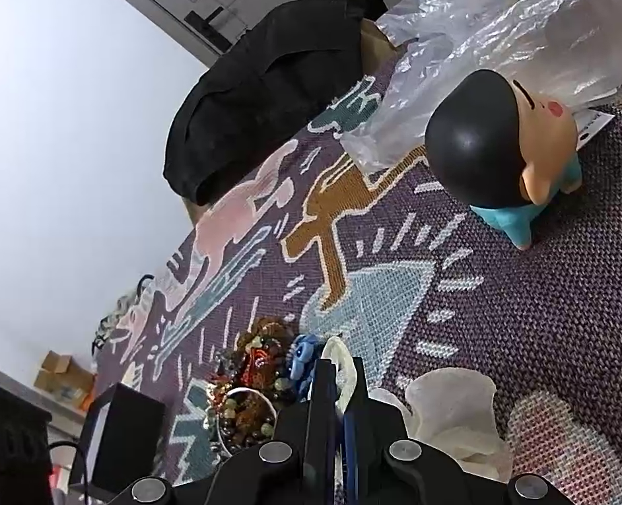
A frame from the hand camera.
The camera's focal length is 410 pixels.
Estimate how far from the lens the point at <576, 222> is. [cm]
17.3
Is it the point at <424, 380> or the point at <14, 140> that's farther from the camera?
point at <14, 140>
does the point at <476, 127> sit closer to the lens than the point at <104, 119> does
Yes.
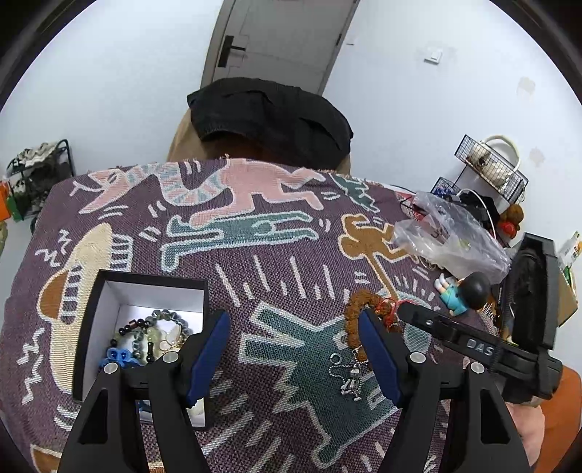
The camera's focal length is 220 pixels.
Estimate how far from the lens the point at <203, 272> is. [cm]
24.2
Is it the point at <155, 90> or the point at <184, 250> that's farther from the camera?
point at <155, 90>
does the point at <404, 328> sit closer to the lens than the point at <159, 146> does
Yes.
